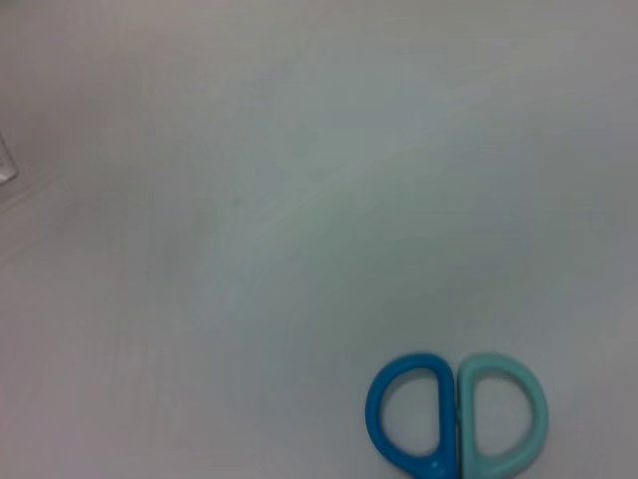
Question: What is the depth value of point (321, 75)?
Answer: Close to 7.5 inches.

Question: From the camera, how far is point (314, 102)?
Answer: 7.5 inches, roughly.

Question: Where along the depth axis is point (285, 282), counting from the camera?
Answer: That's 7.5 inches.

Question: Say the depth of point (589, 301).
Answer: Maybe 7.3 inches.

